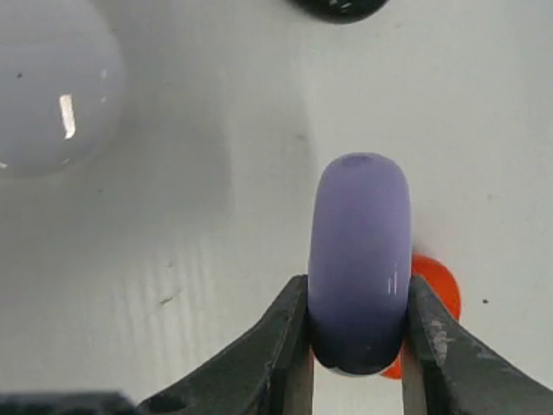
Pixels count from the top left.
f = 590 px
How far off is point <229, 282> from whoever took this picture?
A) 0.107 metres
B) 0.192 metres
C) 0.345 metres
B

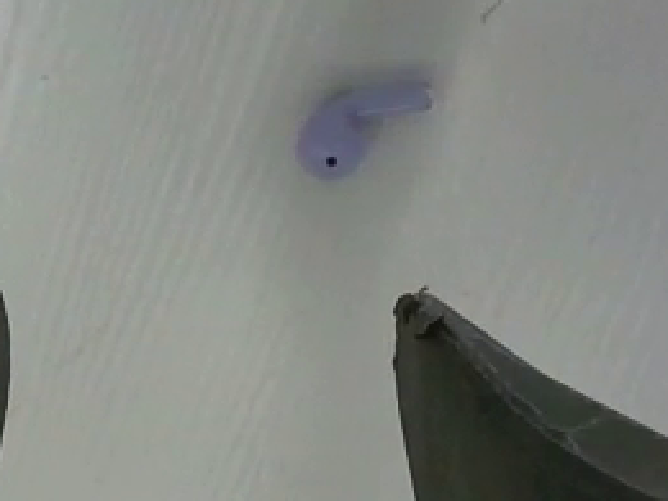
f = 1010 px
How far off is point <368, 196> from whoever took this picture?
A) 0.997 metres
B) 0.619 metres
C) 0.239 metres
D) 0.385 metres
C

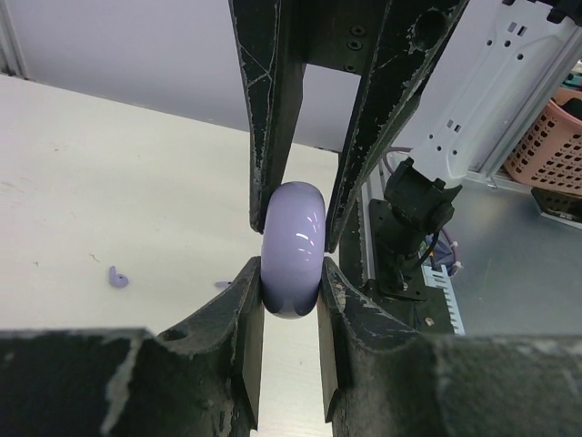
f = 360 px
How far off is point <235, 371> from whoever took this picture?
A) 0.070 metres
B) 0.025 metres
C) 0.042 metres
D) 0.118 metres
A

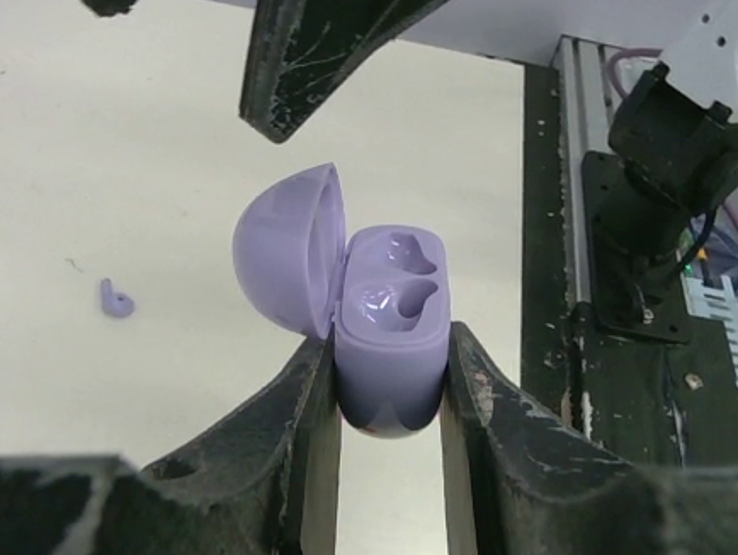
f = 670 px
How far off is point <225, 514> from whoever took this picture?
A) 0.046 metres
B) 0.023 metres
A

